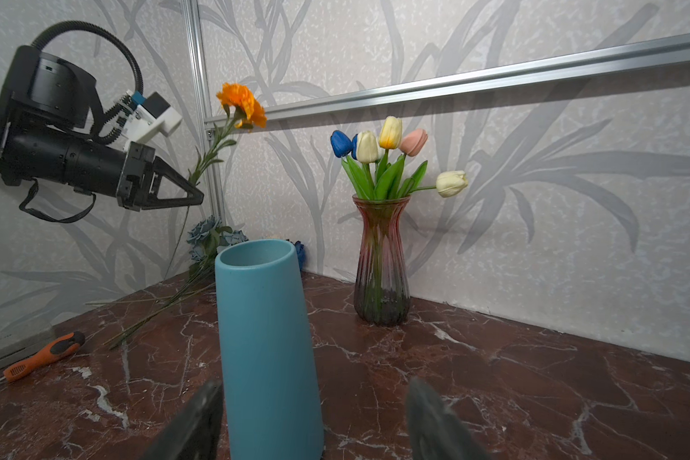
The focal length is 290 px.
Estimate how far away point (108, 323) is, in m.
0.586
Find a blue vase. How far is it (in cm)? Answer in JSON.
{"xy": [266, 342], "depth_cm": 23.8}
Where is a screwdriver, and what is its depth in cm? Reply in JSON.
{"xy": [62, 347], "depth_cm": 48.1}
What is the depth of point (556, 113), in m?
0.452
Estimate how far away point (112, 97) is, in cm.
71.3
